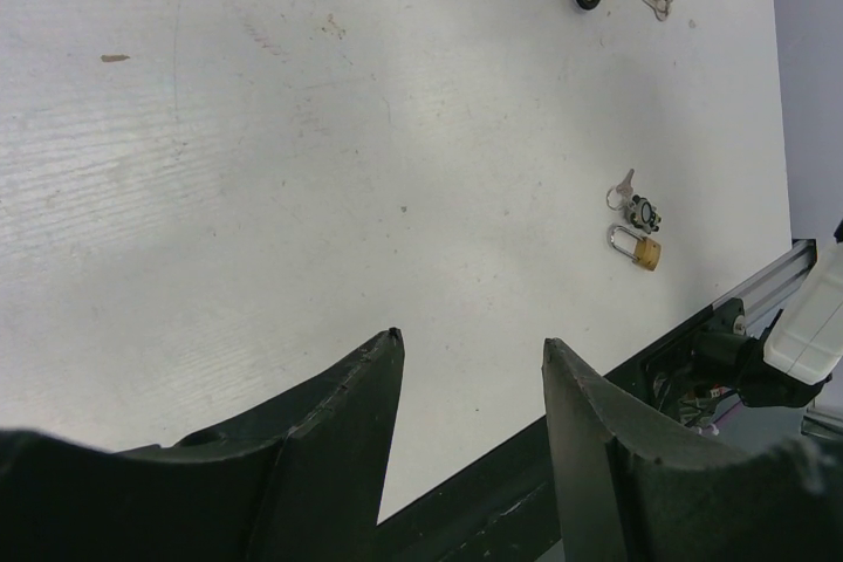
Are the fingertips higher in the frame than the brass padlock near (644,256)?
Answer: no
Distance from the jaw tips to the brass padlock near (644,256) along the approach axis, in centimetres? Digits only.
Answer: 27.6
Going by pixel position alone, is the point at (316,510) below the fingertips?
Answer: yes
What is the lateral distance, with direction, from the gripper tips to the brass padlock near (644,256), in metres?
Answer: right 0.164
